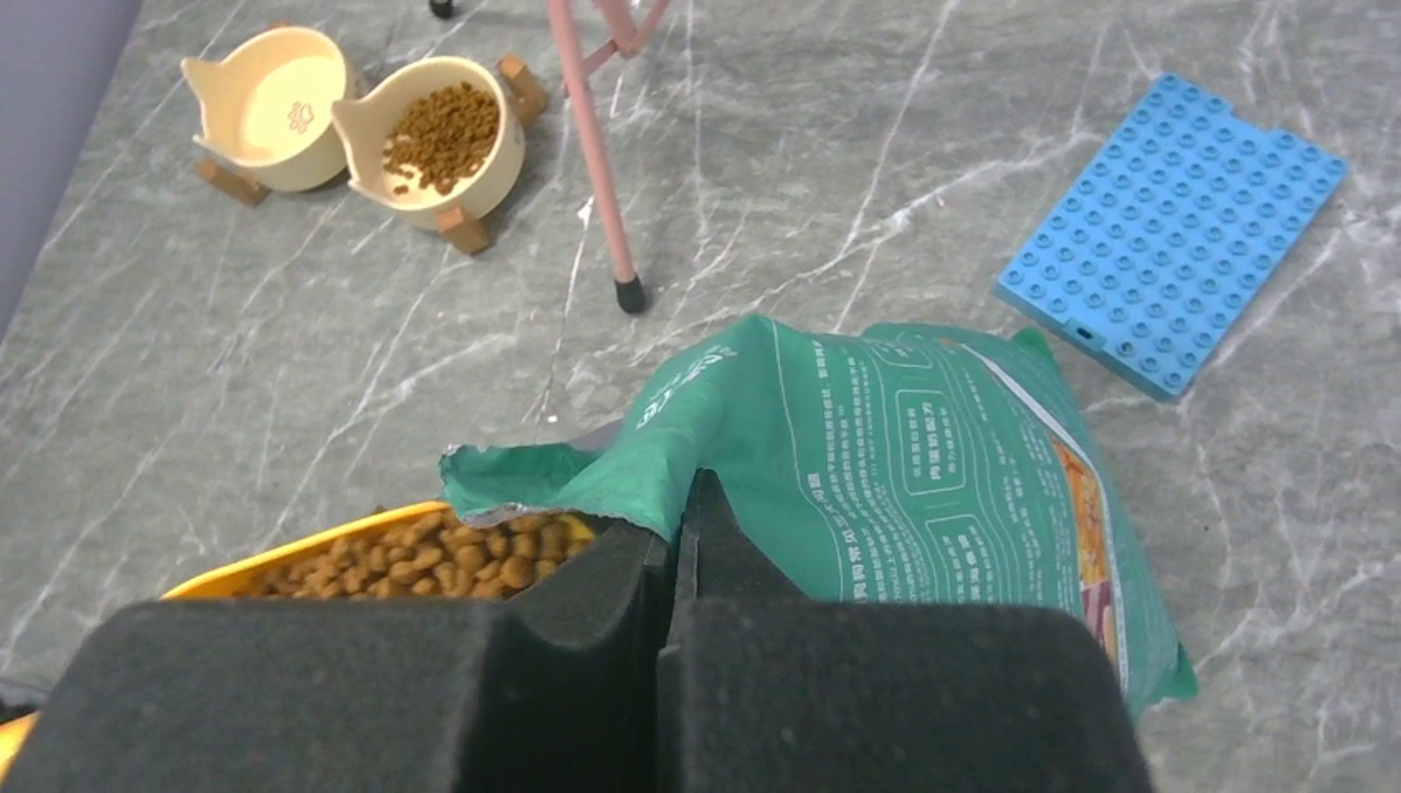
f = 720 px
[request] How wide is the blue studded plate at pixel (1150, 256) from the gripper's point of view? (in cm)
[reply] Best guess: 12.7 cm.
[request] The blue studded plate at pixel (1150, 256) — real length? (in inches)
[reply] It measures roughly 7.3 in.
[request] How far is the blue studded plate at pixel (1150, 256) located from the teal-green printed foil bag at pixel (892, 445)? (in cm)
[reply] Looks like 34.6 cm.
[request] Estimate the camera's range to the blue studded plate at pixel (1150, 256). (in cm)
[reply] That's 45.2 cm.
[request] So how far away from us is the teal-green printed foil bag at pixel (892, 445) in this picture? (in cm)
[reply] Somewhere near 21.1 cm.
